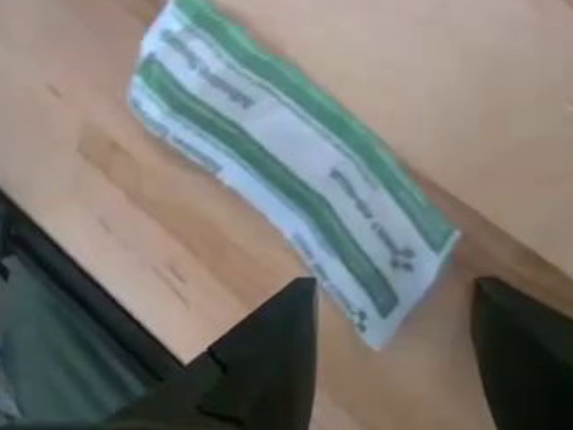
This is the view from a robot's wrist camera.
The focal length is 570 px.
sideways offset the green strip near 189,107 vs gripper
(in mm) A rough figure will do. 47 millimeters left.
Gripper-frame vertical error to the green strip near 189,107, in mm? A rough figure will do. 30 millimeters up.
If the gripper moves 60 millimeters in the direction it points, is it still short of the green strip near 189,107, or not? No.
